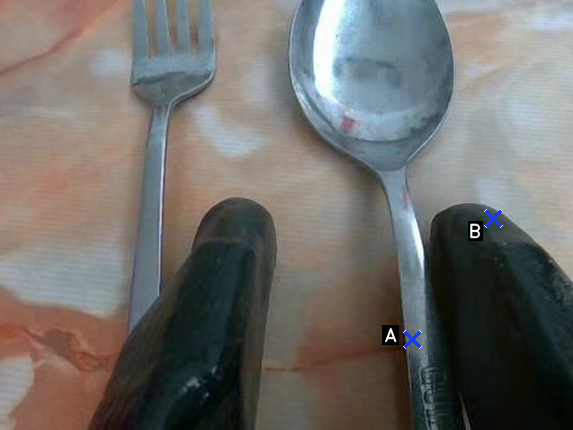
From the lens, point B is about 0.09 m away.
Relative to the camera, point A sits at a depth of 0.09 m.
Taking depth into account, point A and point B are 0.03 m apart.
